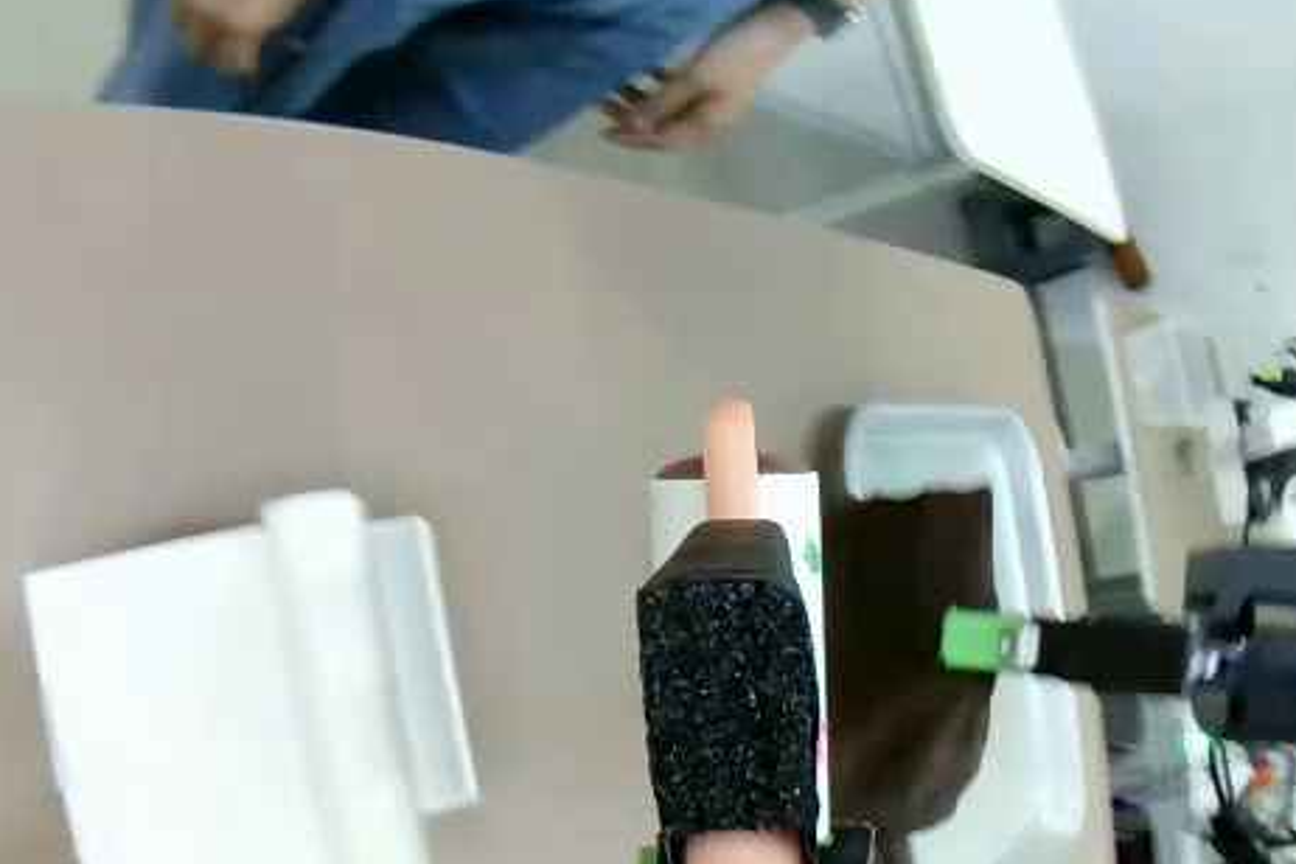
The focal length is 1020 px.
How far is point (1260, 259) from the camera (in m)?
3.144
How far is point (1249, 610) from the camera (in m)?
0.379
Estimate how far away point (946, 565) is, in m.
0.418
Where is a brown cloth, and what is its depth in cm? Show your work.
Location: (910, 559)
Endpoints: (905, 500), (916, 828)
Size in the image = sqrt((916 - 905)^2 + (828 - 500)^2) = 328 px
True size ≈ 14.7 cm
Distance = focal length * true size / size in the image = 1020 * 14.7 / 328 = 45.7 cm
